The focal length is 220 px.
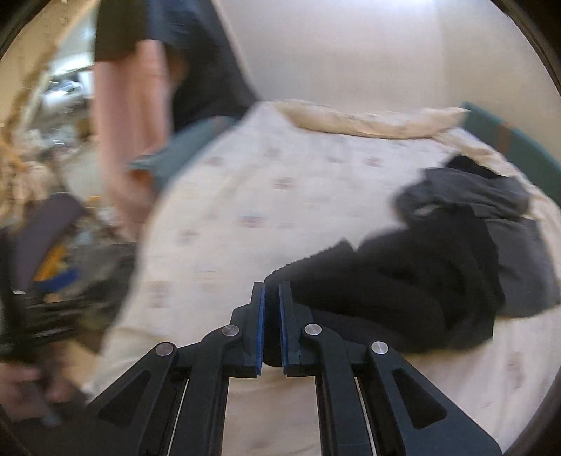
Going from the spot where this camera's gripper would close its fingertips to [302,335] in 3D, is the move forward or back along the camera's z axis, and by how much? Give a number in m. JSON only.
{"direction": "back", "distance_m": 0.052}

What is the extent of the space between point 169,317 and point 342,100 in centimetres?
162.6

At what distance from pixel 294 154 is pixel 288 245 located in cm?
45.3

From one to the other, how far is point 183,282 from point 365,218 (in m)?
0.42

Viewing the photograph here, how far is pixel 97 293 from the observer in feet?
1.17

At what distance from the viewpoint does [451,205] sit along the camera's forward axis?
332mm

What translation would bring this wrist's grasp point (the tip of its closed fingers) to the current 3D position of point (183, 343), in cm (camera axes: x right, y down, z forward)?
(-15.2, 15.2, 18.1)

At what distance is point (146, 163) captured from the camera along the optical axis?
0.48 meters

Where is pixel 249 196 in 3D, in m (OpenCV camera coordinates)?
(-0.063, -0.099, 0.587)

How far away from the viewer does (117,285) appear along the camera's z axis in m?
0.39

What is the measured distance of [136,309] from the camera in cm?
35.2

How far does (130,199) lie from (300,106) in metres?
0.94

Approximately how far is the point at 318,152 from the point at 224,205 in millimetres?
420

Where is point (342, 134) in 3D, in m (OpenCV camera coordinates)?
(0.324, -0.449, 0.879)

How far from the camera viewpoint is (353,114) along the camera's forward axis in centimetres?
92.2

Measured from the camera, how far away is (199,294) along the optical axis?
0.38 meters

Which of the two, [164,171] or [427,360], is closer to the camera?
[427,360]

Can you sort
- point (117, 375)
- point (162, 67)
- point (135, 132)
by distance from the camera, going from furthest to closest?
point (135, 132) > point (162, 67) > point (117, 375)

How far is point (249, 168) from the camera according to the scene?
0.69 meters

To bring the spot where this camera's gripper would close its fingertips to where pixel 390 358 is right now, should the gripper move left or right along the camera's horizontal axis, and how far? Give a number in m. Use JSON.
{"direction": "right", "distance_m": 0.042}

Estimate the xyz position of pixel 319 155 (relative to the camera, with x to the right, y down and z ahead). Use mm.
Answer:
(175, -284, 741)

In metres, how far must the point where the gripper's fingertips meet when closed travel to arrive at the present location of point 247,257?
0.32

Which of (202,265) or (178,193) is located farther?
(178,193)

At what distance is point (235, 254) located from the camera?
44.9 centimetres

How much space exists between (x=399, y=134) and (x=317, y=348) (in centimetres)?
102.4

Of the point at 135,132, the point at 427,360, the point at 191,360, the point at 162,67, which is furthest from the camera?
the point at 135,132

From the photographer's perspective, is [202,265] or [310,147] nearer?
[202,265]
